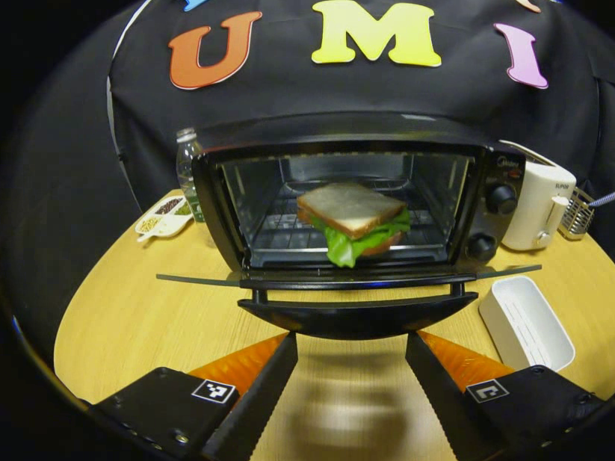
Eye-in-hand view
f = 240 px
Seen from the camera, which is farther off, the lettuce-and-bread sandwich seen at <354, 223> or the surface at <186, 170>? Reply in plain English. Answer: Probably the surface at <186, 170>.
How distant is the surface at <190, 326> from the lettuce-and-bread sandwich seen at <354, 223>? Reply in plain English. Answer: It comes to 24.7 cm.
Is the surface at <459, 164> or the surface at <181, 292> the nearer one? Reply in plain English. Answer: That's the surface at <459, 164>.
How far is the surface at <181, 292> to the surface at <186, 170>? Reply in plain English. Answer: The distance is about 19.5 cm.
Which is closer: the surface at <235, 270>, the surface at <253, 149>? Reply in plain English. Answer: Looks like the surface at <253, 149>.
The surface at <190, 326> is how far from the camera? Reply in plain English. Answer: 25.3 cm.
